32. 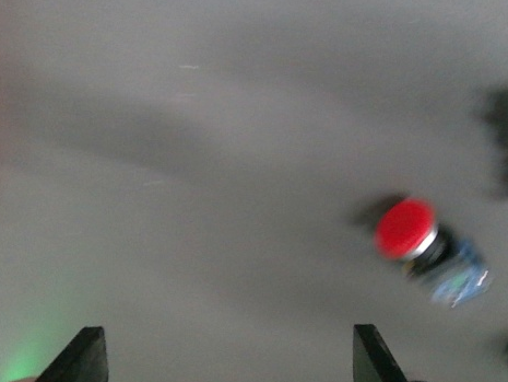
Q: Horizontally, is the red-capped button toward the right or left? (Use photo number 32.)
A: Right.
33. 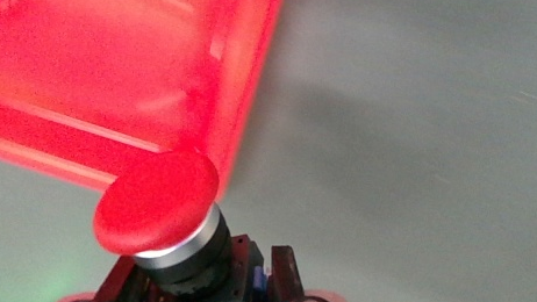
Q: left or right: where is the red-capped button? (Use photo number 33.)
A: Left.
